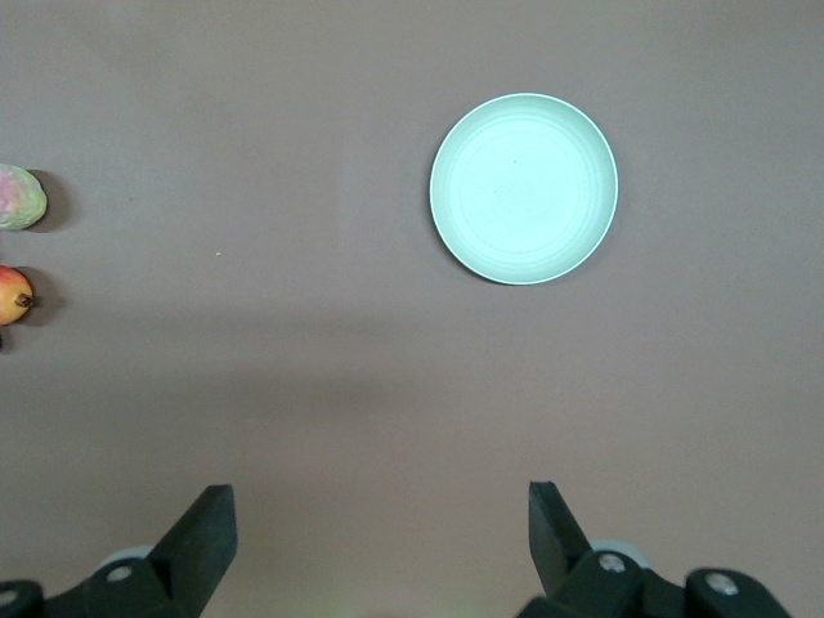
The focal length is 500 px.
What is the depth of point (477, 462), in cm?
65.6
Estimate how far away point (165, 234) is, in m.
0.63
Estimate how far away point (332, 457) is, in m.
0.66
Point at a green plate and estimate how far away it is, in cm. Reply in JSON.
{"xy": [522, 188], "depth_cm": 60.8}
